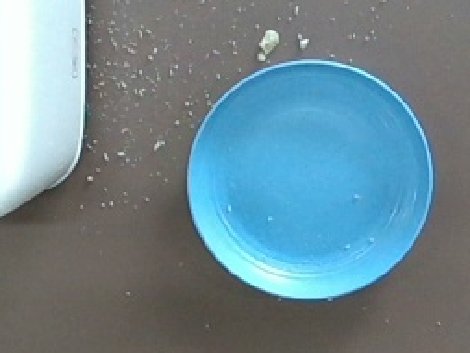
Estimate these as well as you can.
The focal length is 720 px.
Input: Holding the camera still, in which sideways direction must the blue plate at pixel (x=311, y=178) be moved to be centred in the image?
(A) right (B) left
Output: B
Input: Is the blue plate at pixel (x=311, y=178) skinnier than 14 cm?
(A) Yes (B) No
Output: B
